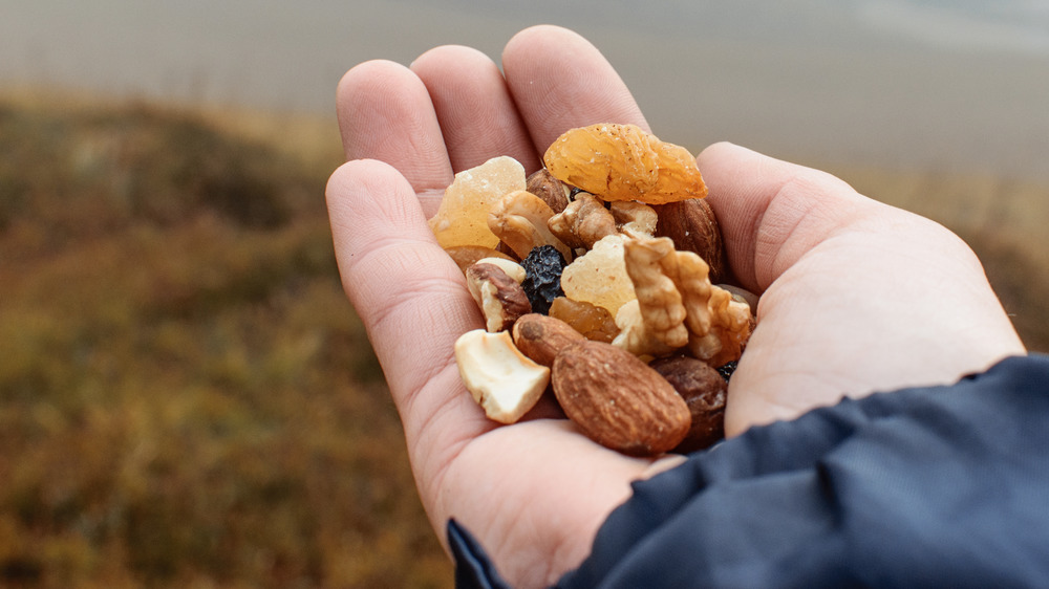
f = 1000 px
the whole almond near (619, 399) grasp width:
14mm
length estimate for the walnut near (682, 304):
25mm
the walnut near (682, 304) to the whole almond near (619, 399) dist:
20mm
